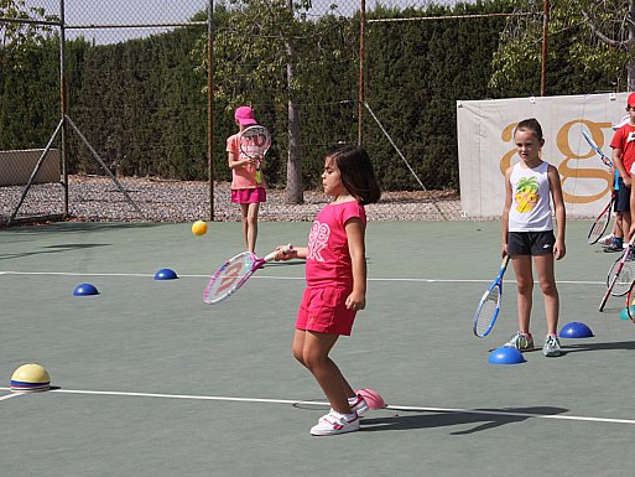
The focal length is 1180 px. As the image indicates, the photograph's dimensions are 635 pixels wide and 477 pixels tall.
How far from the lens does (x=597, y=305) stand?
31.4 ft

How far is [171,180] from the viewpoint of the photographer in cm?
2640

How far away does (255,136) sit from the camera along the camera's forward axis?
1248cm

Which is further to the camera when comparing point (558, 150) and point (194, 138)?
point (194, 138)

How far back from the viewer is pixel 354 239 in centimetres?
545

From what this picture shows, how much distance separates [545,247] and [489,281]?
3468 millimetres

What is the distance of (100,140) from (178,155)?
2.81m

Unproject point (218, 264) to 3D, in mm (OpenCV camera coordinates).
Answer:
(-1079, 283, 12789)

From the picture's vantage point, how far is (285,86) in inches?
814

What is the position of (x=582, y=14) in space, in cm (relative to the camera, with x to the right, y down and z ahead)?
(406, -344, 1816)

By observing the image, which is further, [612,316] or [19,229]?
[19,229]

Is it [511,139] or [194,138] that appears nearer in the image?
[511,139]

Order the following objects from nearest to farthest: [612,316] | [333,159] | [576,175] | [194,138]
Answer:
[333,159], [612,316], [576,175], [194,138]

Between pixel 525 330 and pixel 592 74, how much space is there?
13.0m

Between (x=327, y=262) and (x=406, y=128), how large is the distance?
16172mm

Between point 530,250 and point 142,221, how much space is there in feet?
39.8

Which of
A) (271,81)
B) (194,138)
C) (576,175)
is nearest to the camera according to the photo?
(576,175)

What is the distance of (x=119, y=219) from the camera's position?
19.1 metres

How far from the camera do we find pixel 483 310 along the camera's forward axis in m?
7.71

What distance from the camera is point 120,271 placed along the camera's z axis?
12.3 m

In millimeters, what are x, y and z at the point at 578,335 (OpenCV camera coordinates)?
(1775, 657, 8030)

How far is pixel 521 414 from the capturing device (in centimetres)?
590

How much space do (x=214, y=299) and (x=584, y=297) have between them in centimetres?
463
